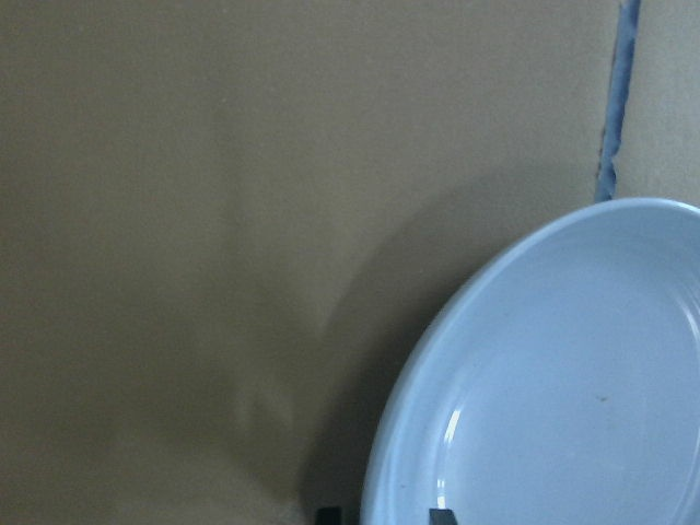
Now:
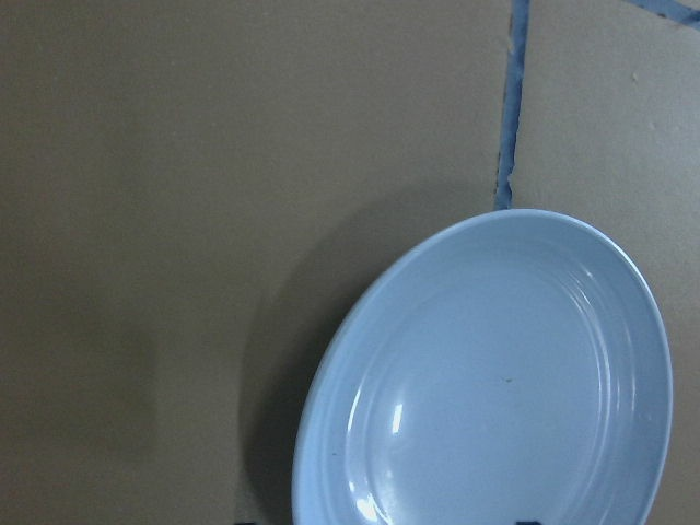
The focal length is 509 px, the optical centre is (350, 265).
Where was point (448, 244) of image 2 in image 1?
[551, 240]
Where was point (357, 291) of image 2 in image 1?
[433, 294]
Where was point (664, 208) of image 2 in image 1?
out of view
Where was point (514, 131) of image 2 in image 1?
[622, 103]
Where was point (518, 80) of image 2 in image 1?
[630, 41]
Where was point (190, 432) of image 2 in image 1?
[239, 459]
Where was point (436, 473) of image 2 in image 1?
[518, 505]
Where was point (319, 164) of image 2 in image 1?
[395, 141]
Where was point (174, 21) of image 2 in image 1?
out of view
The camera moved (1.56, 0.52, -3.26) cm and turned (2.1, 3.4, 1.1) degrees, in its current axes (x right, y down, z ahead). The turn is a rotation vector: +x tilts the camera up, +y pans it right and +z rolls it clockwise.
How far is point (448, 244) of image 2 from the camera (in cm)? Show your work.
Same point in image 1: (551, 240)
Lens distortion: small
With the camera's turn undone = (551, 240) rotated by (-2.1, -3.4, -1.1) degrees = (516, 256)
Disparity in x = 516 - 448 = 68 px
Pixels from centre = 516 - 350 = 166 px
Depth = (focal length * move right - pixels from centre * move ahead) / disparity = (509 * 1.56 - 166 * (-3.26)) / 68 = (794.04 - (-541.16)) / 68 = 1335.2 / 68 = 19.6 cm
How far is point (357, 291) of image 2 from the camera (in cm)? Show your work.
Same point in image 1: (433, 294)
Lens distortion: small
With the camera's turn undone = (433, 294) rotated by (-2.1, -3.4, -1.1) degrees = (403, 311)
Disparity in x = 403 - 357 = 46 px
Pixels from centre = 403 - 350 = 53 px
Depth = (focal length * move right - pixels from centre * move ahead) / disparity = (509 * 1.56 - 53 * (-3.26)) / 46 = (794.04 - (-172.78)) / 46 = 966.82 / 46 = 21.0 cm
